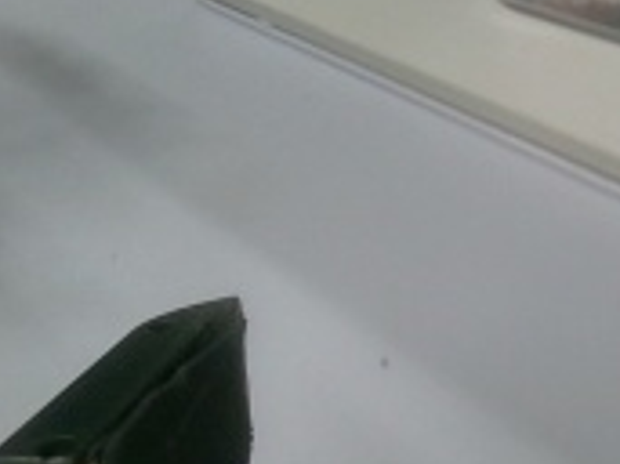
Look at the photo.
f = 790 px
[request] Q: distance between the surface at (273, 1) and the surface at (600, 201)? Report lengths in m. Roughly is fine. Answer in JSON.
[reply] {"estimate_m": 0.17}
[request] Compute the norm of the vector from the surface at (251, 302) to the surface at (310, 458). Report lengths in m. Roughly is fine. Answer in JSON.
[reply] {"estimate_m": 0.06}
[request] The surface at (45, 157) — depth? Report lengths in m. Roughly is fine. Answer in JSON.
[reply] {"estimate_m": 0.32}
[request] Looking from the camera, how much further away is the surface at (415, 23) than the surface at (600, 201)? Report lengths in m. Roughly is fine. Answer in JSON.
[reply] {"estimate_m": 0.08}
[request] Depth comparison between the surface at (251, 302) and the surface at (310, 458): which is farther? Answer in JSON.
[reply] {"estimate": "surface at (251, 302)"}
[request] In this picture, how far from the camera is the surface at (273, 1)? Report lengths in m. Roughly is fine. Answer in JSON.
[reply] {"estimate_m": 0.34}
